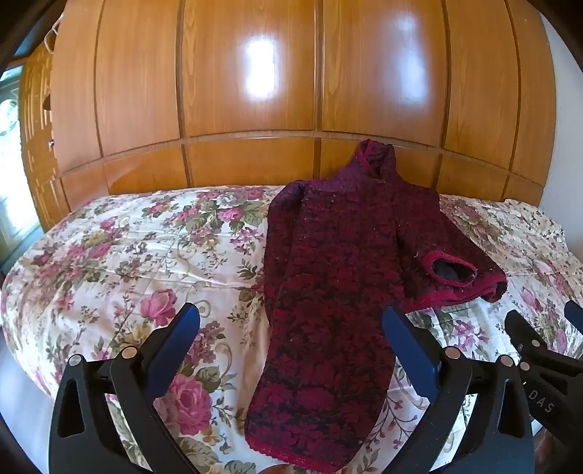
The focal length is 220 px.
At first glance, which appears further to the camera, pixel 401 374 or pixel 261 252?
pixel 261 252

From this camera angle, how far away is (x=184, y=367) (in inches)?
7.10

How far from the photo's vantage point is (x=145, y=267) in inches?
12.26

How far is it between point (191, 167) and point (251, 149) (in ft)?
0.663

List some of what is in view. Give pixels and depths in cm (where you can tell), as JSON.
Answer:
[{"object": "floral bedspread", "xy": [128, 255], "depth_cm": 33.2}, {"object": "dark red knitted sweater", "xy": [339, 255]}, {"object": "glossy wooden wardrobe", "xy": [255, 91], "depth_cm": 48.5}]

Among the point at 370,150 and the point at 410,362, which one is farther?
the point at 370,150

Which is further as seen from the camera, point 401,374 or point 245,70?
point 245,70

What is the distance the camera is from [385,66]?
1.366 feet

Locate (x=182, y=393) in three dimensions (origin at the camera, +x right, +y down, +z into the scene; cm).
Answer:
(-10.1, 13.9, 15.6)

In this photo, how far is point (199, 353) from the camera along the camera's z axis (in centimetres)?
19.7

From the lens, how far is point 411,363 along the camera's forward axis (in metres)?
0.074

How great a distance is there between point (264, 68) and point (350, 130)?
0.941ft

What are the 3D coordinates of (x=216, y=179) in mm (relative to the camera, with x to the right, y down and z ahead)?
(-227, -196, 634)

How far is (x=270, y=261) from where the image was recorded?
292mm

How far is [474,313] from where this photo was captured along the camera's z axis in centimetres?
21.7

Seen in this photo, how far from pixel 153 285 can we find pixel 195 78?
0.550 meters

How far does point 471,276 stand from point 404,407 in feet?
0.525

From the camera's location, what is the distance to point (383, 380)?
145 mm
